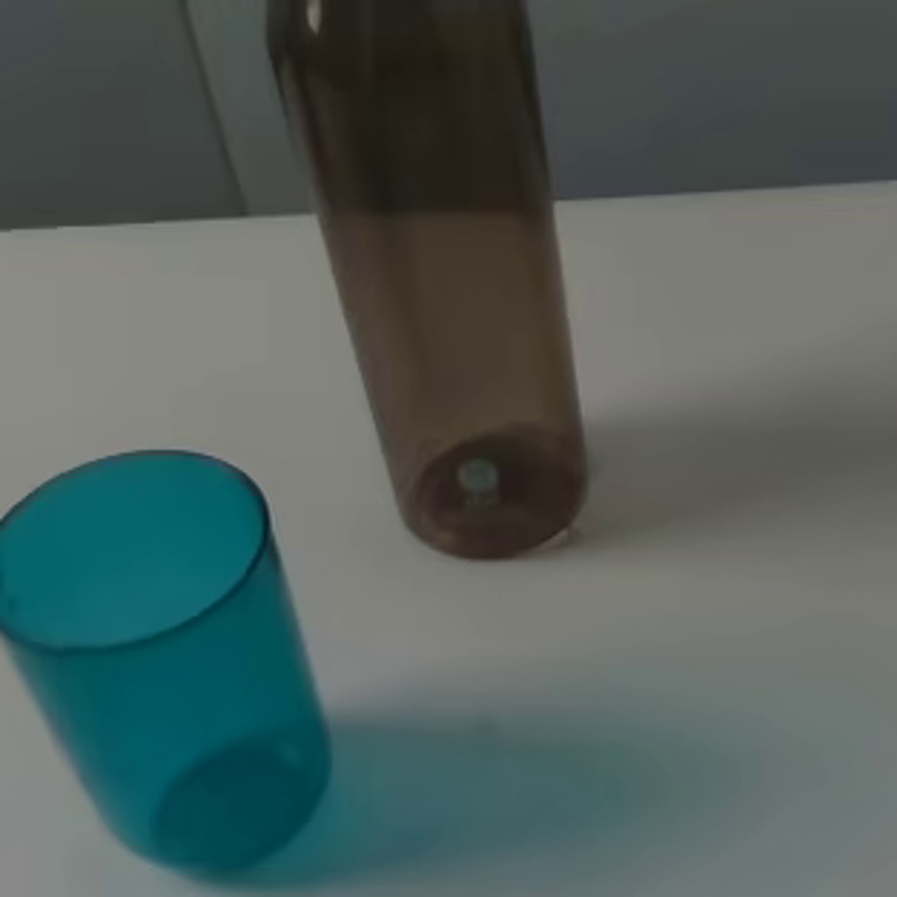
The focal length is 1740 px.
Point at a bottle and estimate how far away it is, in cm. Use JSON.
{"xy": [405, 90], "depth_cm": 40.4}
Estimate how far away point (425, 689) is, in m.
0.492
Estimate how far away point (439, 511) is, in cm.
51.1
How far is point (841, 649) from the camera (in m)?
0.489
